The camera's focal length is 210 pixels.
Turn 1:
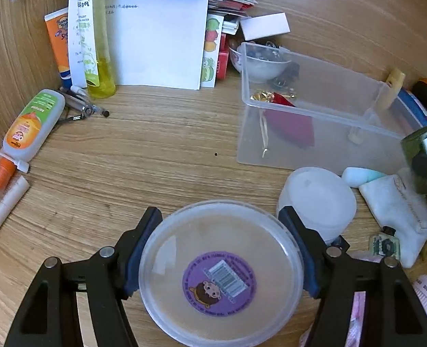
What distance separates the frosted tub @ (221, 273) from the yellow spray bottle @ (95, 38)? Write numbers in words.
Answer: twenty-seven centimetres
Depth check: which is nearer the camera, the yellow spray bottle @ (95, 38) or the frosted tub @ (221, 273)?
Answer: the frosted tub
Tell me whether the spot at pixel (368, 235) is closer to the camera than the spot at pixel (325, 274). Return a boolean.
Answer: false
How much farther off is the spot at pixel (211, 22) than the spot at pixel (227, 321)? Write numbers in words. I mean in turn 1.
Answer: fifteen centimetres
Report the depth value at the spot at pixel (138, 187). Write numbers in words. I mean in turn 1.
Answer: eighteen centimetres
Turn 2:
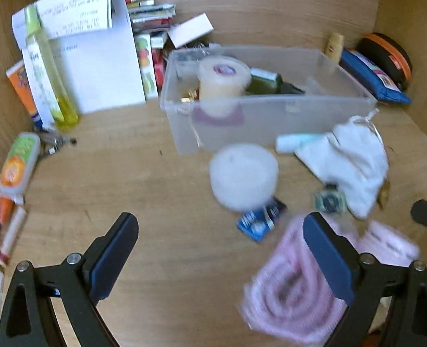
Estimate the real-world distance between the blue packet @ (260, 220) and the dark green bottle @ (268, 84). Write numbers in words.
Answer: twenty centimetres
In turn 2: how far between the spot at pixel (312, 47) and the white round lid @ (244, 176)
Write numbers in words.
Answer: forty-one centimetres
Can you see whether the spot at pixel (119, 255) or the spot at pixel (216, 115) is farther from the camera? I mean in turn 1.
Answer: the spot at pixel (216, 115)
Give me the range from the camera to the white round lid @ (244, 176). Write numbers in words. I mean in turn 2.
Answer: eighteen centimetres
